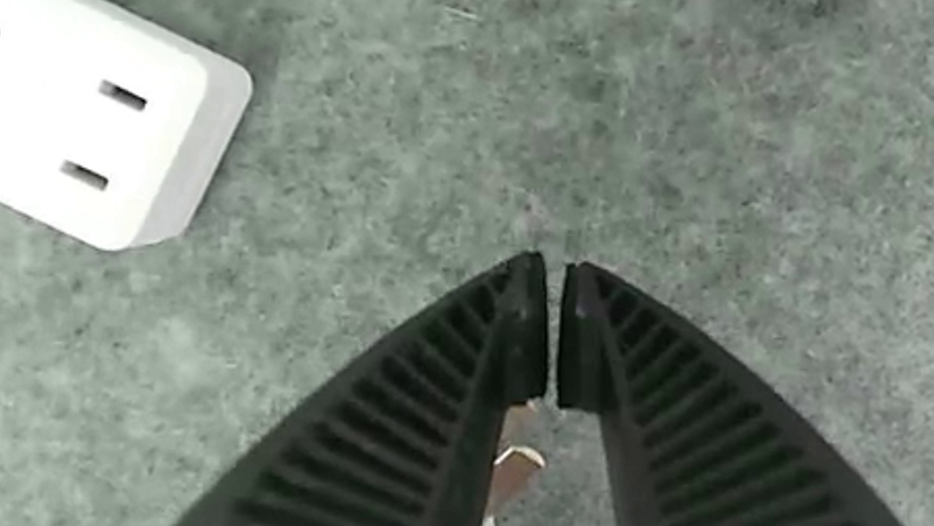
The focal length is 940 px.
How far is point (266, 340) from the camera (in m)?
0.150
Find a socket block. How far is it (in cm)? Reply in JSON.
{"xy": [71, 127], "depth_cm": 13.1}
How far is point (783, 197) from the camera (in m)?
0.156
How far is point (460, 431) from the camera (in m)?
0.096
